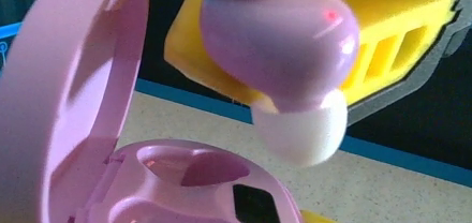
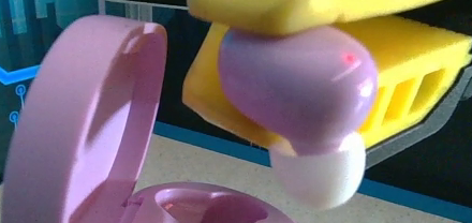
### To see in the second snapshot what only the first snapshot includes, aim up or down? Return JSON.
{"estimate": "down"}

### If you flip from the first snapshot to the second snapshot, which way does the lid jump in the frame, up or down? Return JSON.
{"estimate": "down"}

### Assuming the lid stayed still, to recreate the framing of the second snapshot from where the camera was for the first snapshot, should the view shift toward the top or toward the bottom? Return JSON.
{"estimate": "toward the top"}

